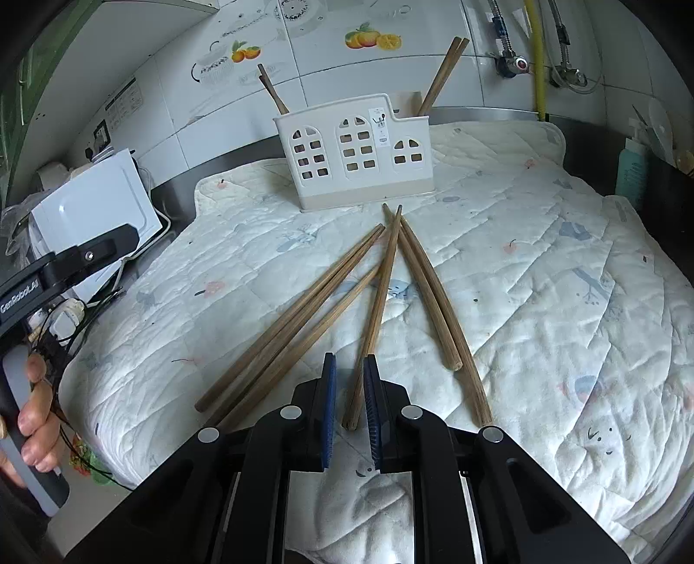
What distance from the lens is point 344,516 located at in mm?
88

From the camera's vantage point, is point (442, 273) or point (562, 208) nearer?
point (442, 273)

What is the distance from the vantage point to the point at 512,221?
9.25 inches

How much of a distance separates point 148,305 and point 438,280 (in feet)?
1.07

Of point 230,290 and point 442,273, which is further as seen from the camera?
point 230,290

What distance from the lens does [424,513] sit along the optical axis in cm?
4.2

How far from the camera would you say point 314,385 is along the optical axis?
0.10 meters

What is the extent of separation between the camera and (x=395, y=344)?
0.16 metres

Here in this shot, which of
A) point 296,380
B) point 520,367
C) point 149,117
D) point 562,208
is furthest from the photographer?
point 149,117

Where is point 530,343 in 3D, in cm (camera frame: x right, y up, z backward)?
(11.0, -2.9, -13.0)

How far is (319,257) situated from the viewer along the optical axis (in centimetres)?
25.4

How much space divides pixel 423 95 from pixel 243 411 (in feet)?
1.72

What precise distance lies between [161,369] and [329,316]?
0.501 ft

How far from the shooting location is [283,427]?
0.234 feet

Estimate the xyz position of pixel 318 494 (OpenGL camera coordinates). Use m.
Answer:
(-0.013, -0.091, -0.098)

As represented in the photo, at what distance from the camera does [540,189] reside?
29.0 centimetres

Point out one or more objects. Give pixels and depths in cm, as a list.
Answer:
- cream utensil holder (356, 152): 29.8 cm

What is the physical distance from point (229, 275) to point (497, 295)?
25.3 centimetres
